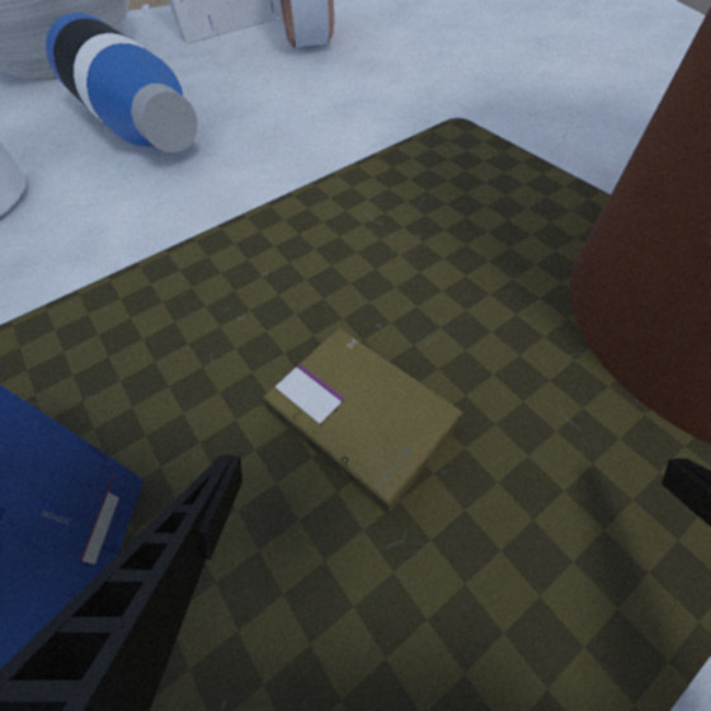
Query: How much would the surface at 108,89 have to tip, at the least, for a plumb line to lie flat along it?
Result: 35 degrees
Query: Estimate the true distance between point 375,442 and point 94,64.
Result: 25.0 centimeters
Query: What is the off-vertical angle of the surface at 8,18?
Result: 13 degrees
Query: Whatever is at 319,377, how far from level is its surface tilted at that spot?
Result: 0 degrees
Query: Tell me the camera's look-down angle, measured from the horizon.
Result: 56 degrees
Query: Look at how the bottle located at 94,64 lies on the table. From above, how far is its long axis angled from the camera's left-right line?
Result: 49 degrees
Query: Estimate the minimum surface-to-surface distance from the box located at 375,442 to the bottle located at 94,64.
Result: 16.0 centimeters
